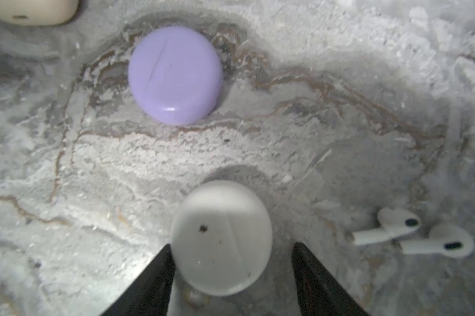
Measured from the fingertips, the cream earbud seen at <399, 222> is 8.4 centimeters away.
